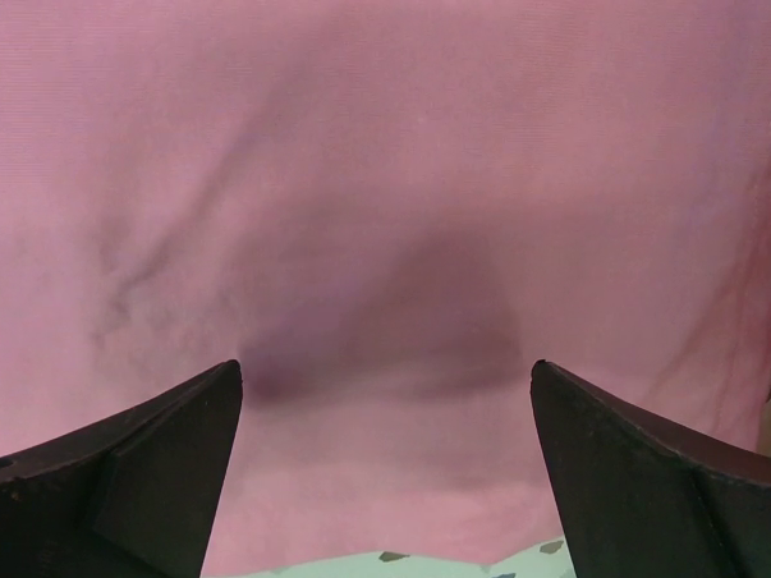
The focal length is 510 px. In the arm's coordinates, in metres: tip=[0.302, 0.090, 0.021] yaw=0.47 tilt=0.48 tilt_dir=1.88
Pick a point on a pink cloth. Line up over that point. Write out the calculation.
Pink cloth: pixel (389, 203)
Where the gripper would land: (382, 353)
Gap right in the image ~ 0.002 m
Gap up in the image ~ 0.048 m
Image right, in the arm's axes = (cos(yaw), sin(yaw)) = (cos(0.47), sin(0.47)) = (0.892, 0.453)
Image up, in the arm's axes = (-sin(yaw), cos(yaw)) = (-0.453, 0.892)
Move = gap right * image right + gap up * image up = 0.002 * (0.892, 0.453) + 0.048 * (-0.453, 0.892) = (-0.020, 0.044) m
New position = tip + move = (0.302, 0.090) + (-0.020, 0.044) = (0.282, 0.134) m
Distance to move = sqrt((-0.020)**2 + 0.044**2) = 0.048 m
Lined up before moving (within 0.02 m)? 0.048 >= 0.02, so no
